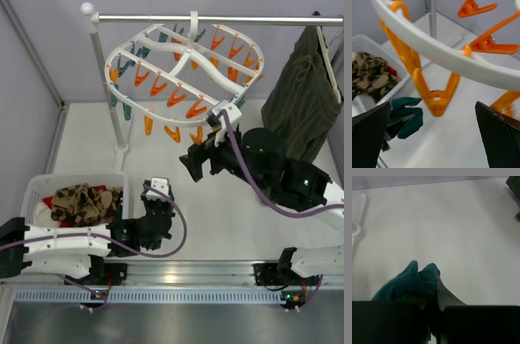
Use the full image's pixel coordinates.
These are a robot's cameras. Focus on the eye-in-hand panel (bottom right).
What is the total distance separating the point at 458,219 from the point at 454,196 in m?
0.133

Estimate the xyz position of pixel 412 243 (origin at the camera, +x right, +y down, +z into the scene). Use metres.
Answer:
(-0.071, -0.050, 0.411)

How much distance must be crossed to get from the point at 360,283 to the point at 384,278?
6.0cm

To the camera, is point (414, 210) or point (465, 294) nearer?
point (465, 294)

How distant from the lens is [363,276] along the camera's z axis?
34.8 centimetres

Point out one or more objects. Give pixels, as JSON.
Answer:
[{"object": "dark teal sock", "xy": [414, 282]}]

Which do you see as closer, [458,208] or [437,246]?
[437,246]

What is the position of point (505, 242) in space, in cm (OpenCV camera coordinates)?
(21.2, -5.4, 42.4)

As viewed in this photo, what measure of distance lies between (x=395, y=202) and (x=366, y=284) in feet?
1.085

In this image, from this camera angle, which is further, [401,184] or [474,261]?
[401,184]

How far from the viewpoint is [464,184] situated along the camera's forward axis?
59.7cm

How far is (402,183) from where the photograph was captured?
58.7cm

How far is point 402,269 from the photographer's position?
0.363m

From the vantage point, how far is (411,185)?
580 mm

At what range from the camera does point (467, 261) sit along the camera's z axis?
38.3 cm

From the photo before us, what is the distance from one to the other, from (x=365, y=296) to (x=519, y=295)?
1.230 feet

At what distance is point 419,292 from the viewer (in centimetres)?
9.4

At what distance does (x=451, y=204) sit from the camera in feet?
1.701
